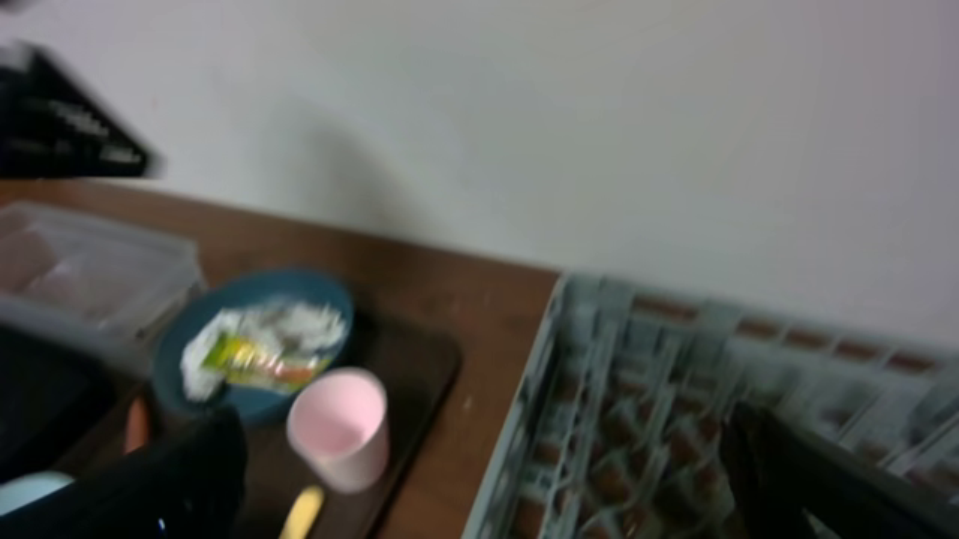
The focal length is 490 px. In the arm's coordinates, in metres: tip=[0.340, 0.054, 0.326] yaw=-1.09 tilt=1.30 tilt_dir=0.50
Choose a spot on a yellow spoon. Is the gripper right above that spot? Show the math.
Yellow spoon: pixel (307, 503)
Spot straight below the gripper: below the image
Gap right in the image: about -0.166 m
Gap up in the image: about 0.133 m
Image right, in the arm's axes = (cos(yaw), sin(yaw)) = (cos(-1.09), sin(-1.09)) = (0.462, -0.887)
Image up, in the arm's axes = (-sin(yaw), cos(yaw)) = (0.887, 0.462)
Move = gap right * image right + gap up * image up = -0.166 * (0.462, -0.887) + 0.133 * (0.887, 0.462) = (0.041, 0.209) m
New position = tip + move = (0.340, 0.054) + (0.041, 0.209) = (0.381, 0.263) m
Distance to move = sqrt(0.041^2 + 0.209^2) = 0.213 m
Lined up (within 0.02 m)? 0.213 >= 0.02, so no
